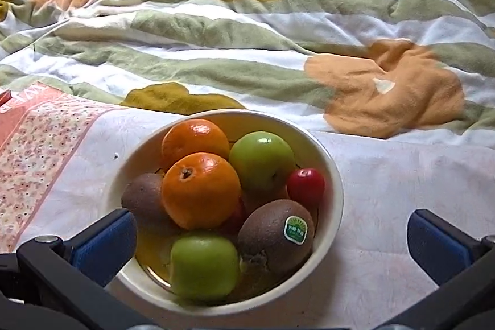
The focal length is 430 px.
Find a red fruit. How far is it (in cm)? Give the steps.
Position in the image: (305, 185)
Edge pixels: (289, 175), (323, 196)
Size in the image = sqrt((323 - 289)**2 + (196 - 175)**2) = 40 px
Real size ~ 3.1 cm
Distance from the camera = focal length * real size / size in the image = 430 * 3.1 / 40 = 33.3 cm
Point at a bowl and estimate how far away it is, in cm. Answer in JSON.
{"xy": [156, 295], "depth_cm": 27.5}
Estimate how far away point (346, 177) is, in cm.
37.8
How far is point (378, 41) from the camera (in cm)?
79.4
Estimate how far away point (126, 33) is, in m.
0.92
